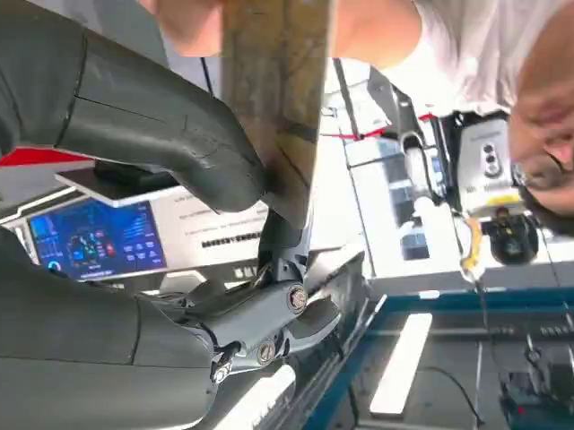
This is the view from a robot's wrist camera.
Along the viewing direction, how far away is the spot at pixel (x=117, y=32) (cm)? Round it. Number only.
107

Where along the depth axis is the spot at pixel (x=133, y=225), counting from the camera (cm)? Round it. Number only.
595

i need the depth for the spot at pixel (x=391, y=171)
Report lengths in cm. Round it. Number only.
499

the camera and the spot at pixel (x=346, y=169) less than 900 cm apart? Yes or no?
yes

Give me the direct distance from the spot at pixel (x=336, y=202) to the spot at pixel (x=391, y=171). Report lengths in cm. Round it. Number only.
78

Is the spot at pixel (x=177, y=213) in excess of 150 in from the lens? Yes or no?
yes

